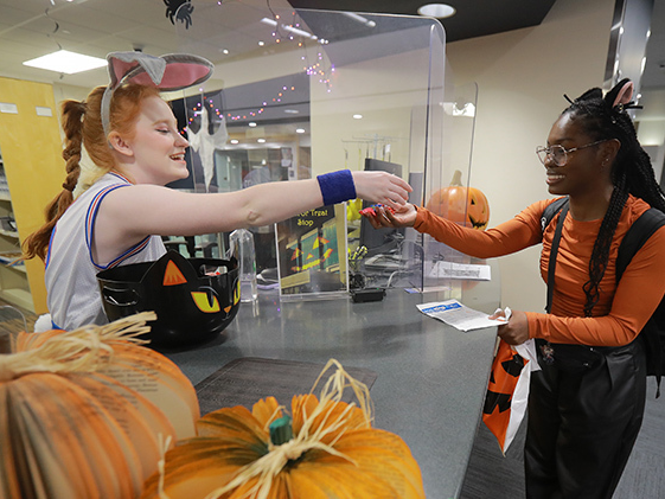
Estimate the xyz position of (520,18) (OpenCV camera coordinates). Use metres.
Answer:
(1.32, -1.62, 2.58)

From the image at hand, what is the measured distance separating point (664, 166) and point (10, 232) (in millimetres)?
13160

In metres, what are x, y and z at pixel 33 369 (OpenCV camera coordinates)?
(-0.20, 0.08, 0.25)

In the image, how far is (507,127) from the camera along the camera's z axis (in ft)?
9.75

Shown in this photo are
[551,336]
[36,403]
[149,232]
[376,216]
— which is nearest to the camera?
[36,403]

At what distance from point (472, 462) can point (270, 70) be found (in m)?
1.98

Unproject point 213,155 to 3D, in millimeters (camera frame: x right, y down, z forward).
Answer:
(-473, -374, 1467)

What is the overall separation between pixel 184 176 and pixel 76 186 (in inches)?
9.9

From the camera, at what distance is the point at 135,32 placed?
13.4ft

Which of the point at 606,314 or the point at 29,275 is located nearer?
the point at 606,314

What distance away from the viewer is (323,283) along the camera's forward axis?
1447 mm

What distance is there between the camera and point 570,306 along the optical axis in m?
1.12

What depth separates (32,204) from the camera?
3.71 m

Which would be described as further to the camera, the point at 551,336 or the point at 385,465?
the point at 551,336

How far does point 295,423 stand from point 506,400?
1.01 meters

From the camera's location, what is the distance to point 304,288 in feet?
4.71

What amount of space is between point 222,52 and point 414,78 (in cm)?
77

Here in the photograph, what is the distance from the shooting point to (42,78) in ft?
19.9

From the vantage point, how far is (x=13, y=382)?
0.24 m

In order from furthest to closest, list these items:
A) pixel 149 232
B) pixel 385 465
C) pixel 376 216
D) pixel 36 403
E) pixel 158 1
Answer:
pixel 158 1 → pixel 376 216 → pixel 149 232 → pixel 385 465 → pixel 36 403

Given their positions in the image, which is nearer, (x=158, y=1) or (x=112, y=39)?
(x=158, y=1)

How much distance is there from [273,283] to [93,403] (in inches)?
52.8

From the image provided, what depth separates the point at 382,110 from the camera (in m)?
1.61
